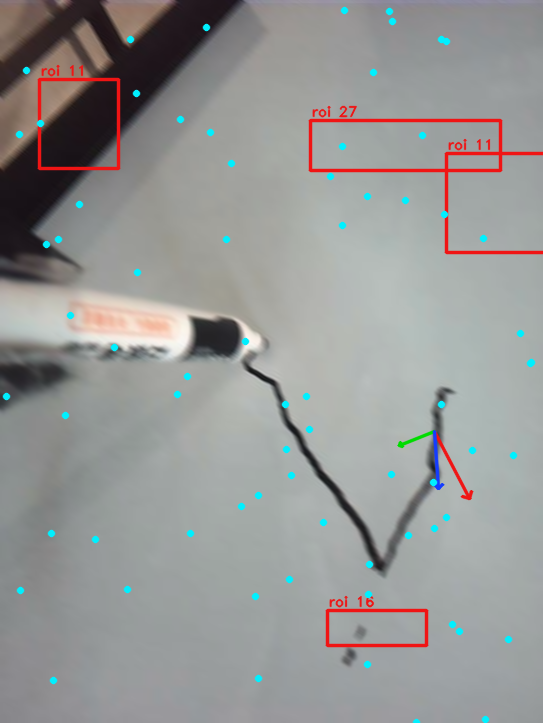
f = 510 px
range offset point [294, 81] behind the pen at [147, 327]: 20.9 centimetres
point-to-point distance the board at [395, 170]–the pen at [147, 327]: 16.2 centimetres
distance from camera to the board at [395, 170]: 22.9 centimetres
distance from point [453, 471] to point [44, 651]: 12.6 centimetres
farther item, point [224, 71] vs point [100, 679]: point [224, 71]
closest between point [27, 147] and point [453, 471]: point [453, 471]
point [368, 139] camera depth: 25.2 centimetres
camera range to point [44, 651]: 14.8 centimetres
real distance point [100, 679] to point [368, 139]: 24.4 centimetres
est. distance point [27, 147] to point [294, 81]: 17.4 centimetres
